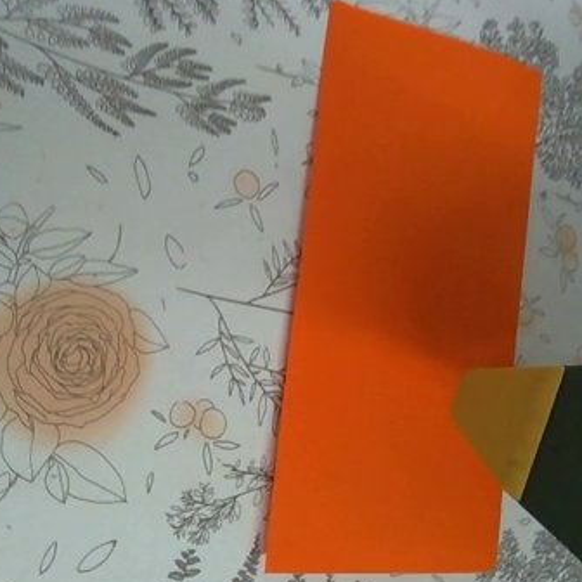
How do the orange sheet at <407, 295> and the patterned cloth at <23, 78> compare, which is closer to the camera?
The patterned cloth

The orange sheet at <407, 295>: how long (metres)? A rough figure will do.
0.20 m

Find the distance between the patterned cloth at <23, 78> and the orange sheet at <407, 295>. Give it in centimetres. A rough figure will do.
15 cm

